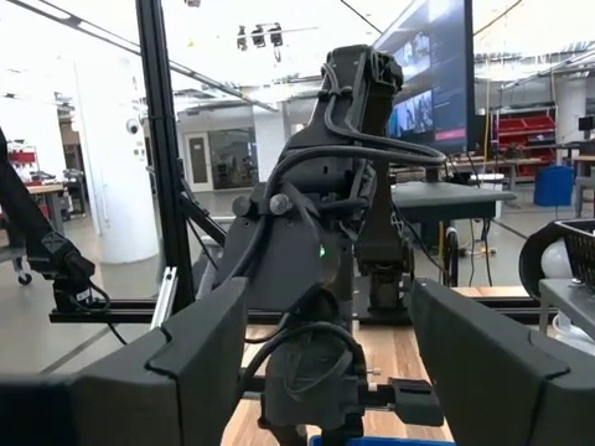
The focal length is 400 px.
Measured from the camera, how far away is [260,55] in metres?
5.048

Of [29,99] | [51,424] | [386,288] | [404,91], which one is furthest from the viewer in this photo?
[29,99]

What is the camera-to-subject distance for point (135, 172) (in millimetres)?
3889

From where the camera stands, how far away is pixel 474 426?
3.00 inches

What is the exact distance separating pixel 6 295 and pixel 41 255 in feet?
12.008

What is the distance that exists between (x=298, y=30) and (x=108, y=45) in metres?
2.273

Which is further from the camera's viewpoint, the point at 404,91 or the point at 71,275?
the point at 404,91

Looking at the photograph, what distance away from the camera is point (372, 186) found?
31.1 centimetres

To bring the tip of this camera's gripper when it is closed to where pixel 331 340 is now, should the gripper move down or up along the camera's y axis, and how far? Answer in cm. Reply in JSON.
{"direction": "down", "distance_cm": 5.8}

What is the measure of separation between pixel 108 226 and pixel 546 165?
543.0cm

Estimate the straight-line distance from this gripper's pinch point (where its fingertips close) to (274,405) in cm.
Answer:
17.9

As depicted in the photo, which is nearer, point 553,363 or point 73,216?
point 553,363

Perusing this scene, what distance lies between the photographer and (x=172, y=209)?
68.9cm

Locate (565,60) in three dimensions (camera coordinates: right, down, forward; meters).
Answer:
(3.264, -1.982, 4.895)

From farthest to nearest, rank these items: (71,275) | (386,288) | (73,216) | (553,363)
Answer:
(73,216) > (71,275) > (386,288) > (553,363)

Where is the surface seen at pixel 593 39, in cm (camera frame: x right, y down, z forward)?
(352.7, -219.5, 480.7)

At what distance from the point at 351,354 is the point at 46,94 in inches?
219.22

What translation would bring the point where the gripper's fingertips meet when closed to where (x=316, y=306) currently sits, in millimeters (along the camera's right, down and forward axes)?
(4, 38, 164)

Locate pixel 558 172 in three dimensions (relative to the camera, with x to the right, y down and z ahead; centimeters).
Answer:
(339.9, -65.3, 524.7)

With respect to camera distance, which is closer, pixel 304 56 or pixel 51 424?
pixel 51 424

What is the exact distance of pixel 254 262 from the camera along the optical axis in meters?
0.237

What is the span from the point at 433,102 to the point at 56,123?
16.616ft

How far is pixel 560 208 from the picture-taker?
5255 mm

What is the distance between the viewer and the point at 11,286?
3.836m

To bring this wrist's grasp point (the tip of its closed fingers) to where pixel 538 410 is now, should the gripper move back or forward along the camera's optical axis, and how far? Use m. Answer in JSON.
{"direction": "back", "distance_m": 0.051}

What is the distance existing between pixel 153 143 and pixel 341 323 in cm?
51.8

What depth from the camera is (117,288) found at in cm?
336.6
